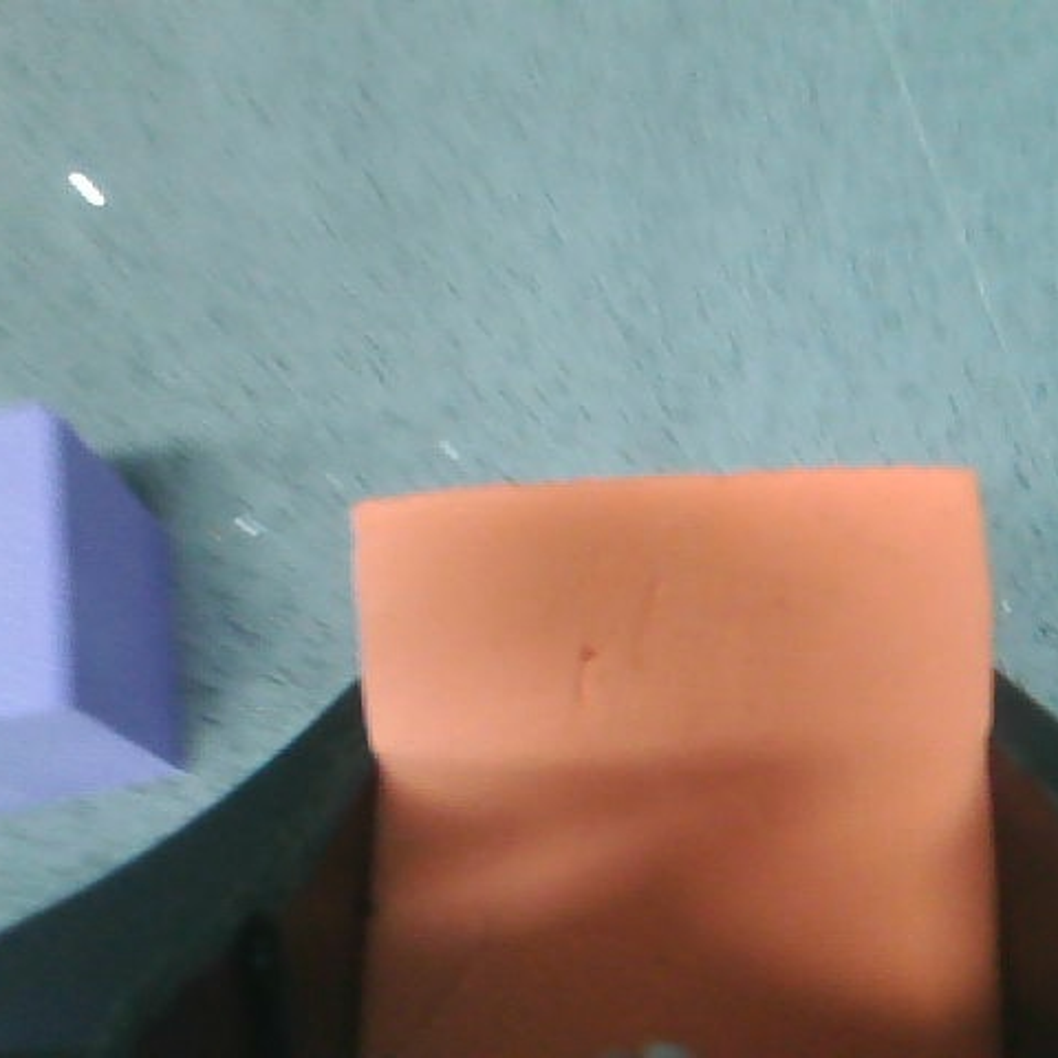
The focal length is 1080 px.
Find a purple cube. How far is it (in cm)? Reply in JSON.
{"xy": [78, 715], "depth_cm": 19.5}
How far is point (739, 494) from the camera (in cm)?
9.6
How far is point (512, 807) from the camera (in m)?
0.091
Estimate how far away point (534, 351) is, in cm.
29.7
